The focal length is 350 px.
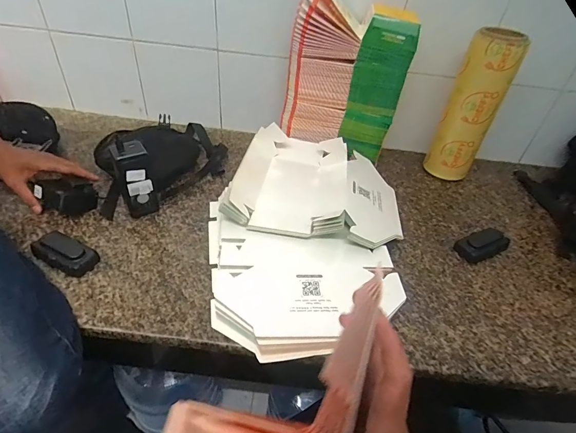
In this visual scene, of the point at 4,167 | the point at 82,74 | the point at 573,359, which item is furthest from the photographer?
the point at 82,74

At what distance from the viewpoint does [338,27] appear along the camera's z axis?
0.667 m

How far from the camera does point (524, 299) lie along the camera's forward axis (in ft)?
1.934

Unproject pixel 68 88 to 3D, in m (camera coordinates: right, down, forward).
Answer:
(-0.582, -0.339, 0.919)

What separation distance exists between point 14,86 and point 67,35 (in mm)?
237

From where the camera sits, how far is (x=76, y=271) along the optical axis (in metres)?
0.547

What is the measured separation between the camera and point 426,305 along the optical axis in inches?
22.02

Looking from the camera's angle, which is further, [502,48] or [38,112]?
[38,112]

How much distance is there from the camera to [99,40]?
0.840 metres

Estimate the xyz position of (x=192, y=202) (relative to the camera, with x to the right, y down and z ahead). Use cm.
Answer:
(-19.4, -2.8, 70.5)

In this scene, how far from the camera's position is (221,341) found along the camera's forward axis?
0.485 metres

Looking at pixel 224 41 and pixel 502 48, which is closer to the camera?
pixel 502 48

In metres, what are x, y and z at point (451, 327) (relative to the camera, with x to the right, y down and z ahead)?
(0.250, 0.170, 0.531)

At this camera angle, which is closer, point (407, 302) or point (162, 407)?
point (407, 302)

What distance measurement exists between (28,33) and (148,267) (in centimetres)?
71.7

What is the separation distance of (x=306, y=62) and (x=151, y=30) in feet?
1.280

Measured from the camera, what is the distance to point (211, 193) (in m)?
0.732

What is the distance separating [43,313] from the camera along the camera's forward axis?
0.457 meters

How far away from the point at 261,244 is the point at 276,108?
40.6cm

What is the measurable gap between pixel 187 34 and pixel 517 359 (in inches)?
35.56

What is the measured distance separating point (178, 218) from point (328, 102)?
0.404m

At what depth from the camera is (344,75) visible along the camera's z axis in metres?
0.721

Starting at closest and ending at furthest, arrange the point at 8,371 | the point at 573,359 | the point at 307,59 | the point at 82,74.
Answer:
the point at 8,371 < the point at 573,359 < the point at 307,59 < the point at 82,74
